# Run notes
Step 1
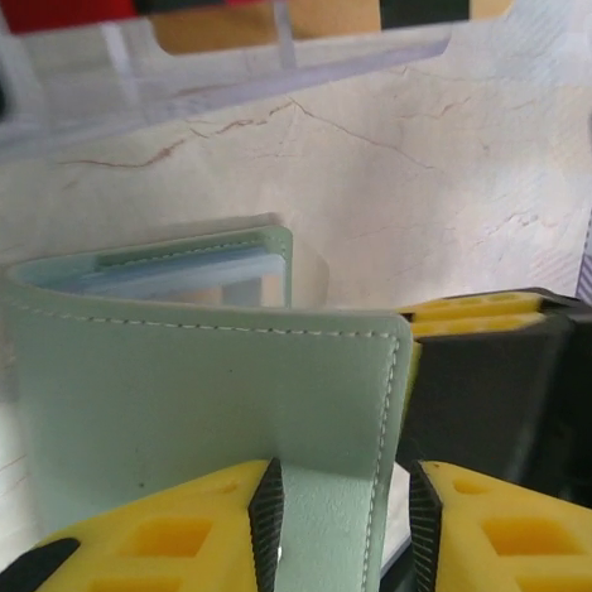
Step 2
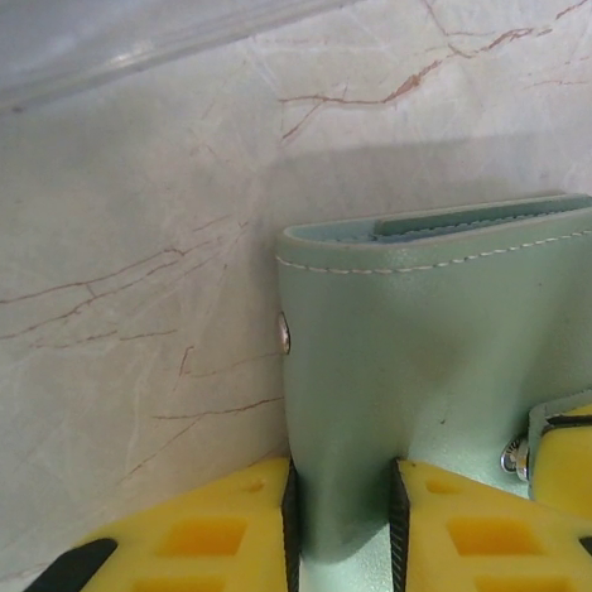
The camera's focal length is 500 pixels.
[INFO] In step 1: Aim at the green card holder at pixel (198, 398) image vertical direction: up
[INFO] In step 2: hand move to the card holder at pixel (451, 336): right 17 mm / up 31 mm / forward 2 mm
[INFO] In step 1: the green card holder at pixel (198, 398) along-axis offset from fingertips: 7 mm
